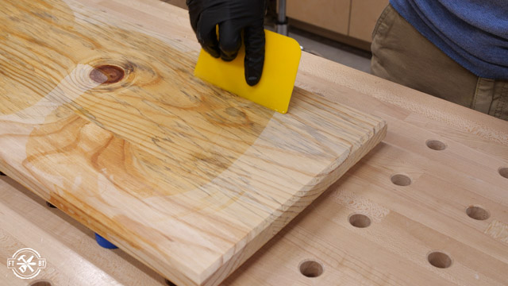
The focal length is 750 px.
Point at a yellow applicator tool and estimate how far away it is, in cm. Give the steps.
Position in the image: (270, 77)
Endpoints: (194, 75), (297, 71)
Size in the image = √((297 - 194)² + (75 - 71)²) = 103 px
Real size ≈ 10.3 cm
Depth = focal length · real size / size in the image = 750 · 10.3 / 103 = 75.0 cm
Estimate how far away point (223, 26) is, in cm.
75.1
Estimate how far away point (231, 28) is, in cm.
74.6
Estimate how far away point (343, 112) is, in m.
0.77
